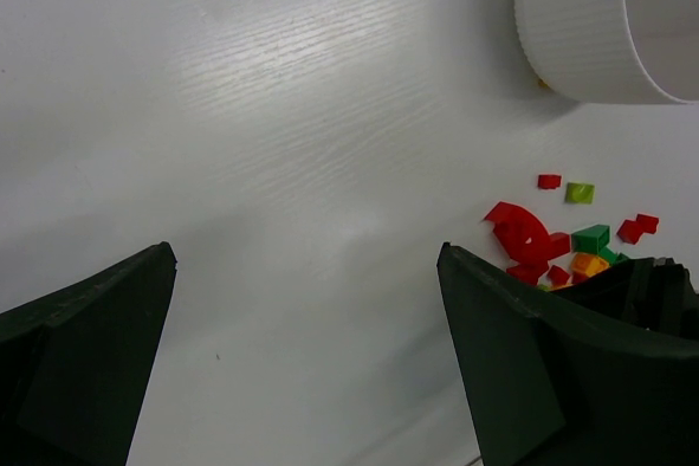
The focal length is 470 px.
Say the small green brick at (593,239) is blown leftward. Does it drift toward the edge or the middle of the image?
the middle
If the image is split into two equal columns numbered 0 and 1 from the right, which holds the small green brick at (593,239), column 1 or column 0?
column 0
Would you be wrong to say the red lego brick at (647,221) is in neither the centre nor the right of the picture?
yes
